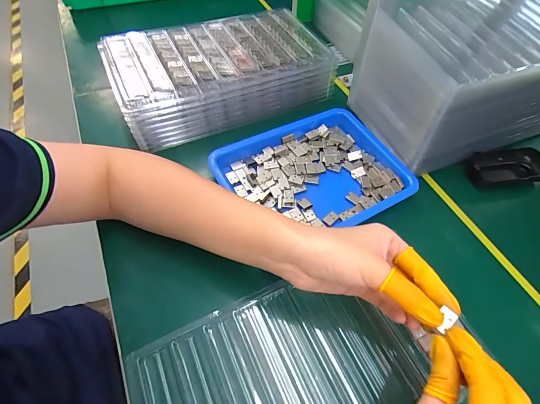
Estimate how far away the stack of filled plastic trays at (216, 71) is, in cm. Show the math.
Edge pixels: (116, 101), (321, 41)
True size ≈ 31.9 cm
Size in pixels = √((321 − 116)² + (101 − 41)²) = 214 px
Focal length ≈ 310 px
Depth = focal length × true size / size in pixels = 310 × 31.9 / 214 = 46.2 cm
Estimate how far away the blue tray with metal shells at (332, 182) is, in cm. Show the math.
Edge pixels: (208, 157), (417, 189)
True size ≈ 26.7 cm
Size in pixels = √((417 − 208)² + (189 − 157)²) = 211 px
Depth = focal length × true size / size in pixels = 310 × 26.7 / 211 = 39.2 cm
